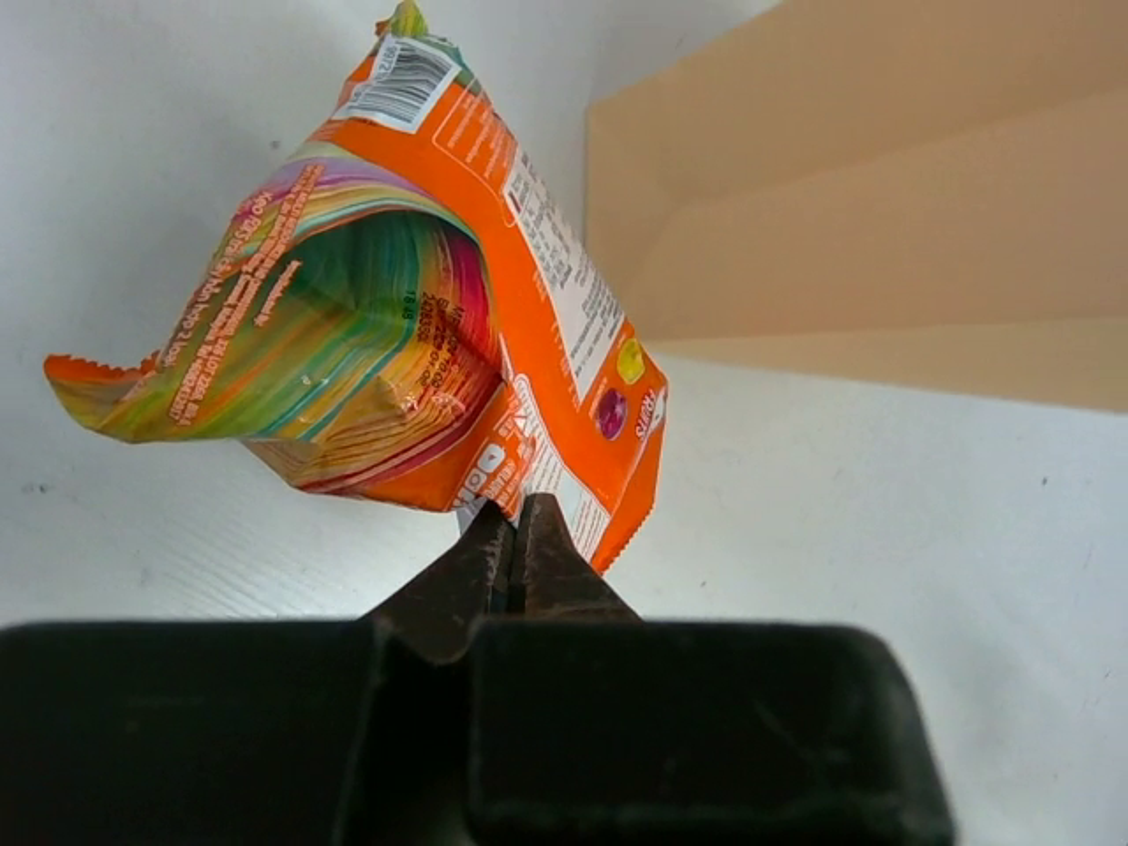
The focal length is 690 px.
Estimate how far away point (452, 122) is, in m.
0.14
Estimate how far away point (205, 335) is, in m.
0.11
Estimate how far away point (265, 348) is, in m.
0.12
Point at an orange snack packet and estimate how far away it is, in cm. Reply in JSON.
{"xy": [400, 326], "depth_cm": 13.2}
